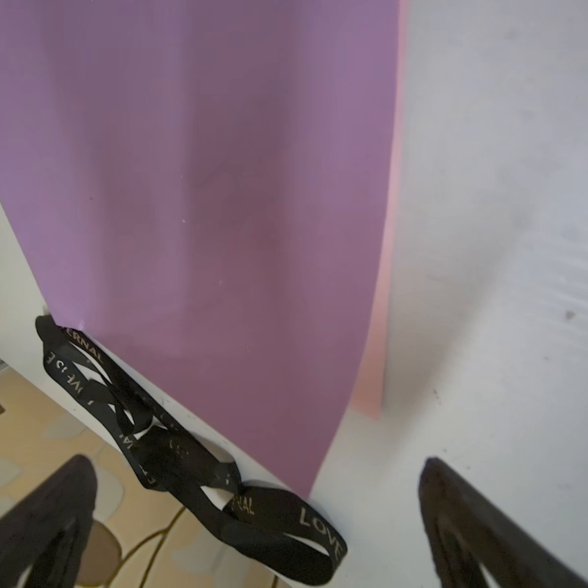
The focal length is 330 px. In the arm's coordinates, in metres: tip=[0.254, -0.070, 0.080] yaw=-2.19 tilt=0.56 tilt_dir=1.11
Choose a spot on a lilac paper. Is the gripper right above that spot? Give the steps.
Lilac paper: at (196, 178)
Going straight down, the gripper lands at: (342, 334)
Gap right in the image ≈ -0.076 m
Gap up in the image ≈ 0.056 m
Image right, in the arm's axes = (cos(yaw), sin(yaw)) = (cos(-2.19), sin(-2.19)) = (-0.580, -0.814)
Image up, in the arm's axes = (-sin(yaw), cos(yaw)) = (0.814, -0.580)
Move = gap right × image right + gap up × image up = -0.076 × (-0.580, -0.814) + 0.056 × (0.814, -0.580) = (0.090, 0.029) m
Target = tip + move = (0.254, -0.070) + (0.090, 0.029) = (0.344, -0.041) m
Length of the move = √(0.090² + 0.029²) = 0.095 m
Lined up (within 0.02 m)? 0.095 ≥ 0.02, so no
